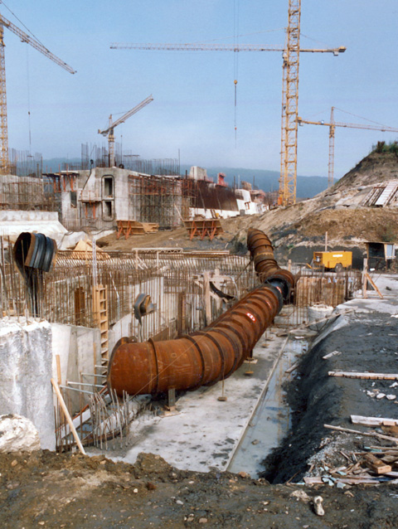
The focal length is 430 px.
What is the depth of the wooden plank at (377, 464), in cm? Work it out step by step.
Edges: (363, 455), (390, 471)
True size ~ 41.3 cm
Apparent size = sqrt((390 - 363)**2 + (471 - 455)**2) = 31 px
Distance from the camera = focal length * true size / apparent size = 430 * 41.3 / 31 = 572.9 cm
